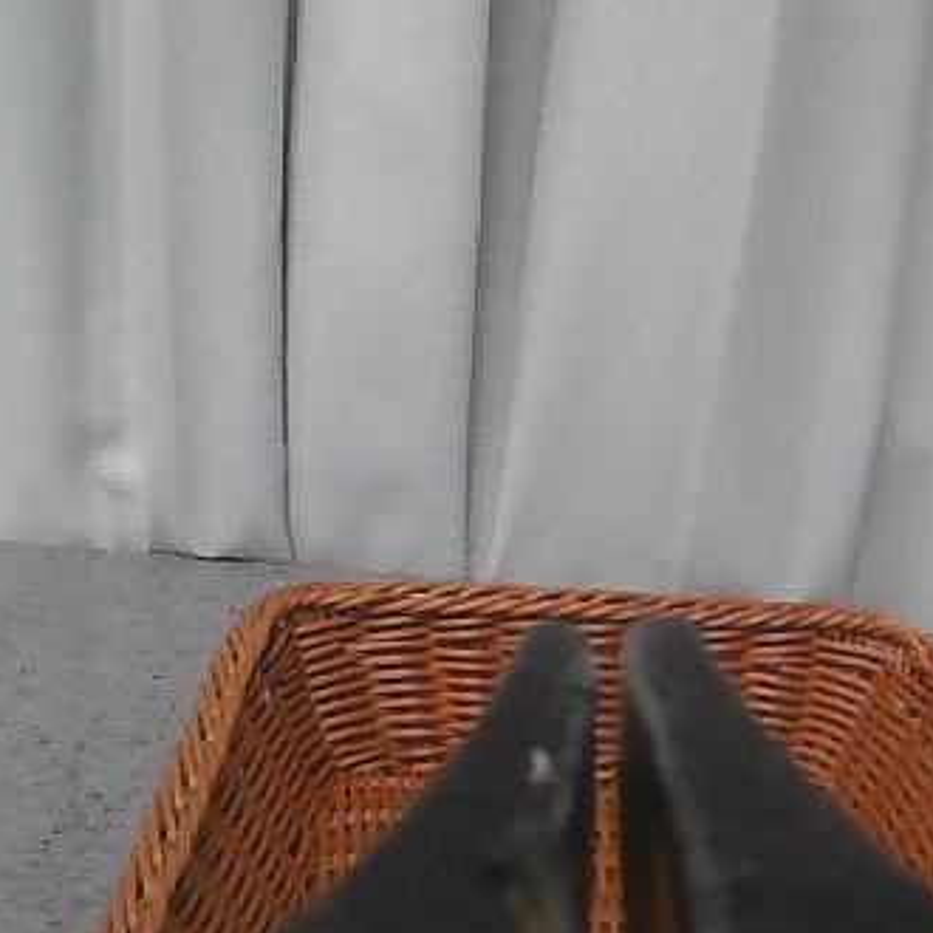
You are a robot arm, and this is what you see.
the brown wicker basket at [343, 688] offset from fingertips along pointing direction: 31.6 cm
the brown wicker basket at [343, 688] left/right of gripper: Left
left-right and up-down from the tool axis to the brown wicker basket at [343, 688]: 8.5 cm to the left and 19.1 cm down
